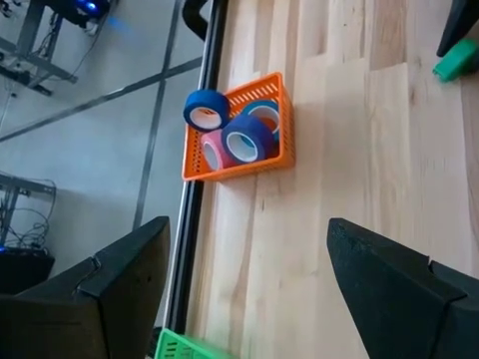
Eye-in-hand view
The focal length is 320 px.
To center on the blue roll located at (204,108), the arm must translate left.
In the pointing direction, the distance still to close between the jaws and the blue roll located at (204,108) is 33.1 cm.
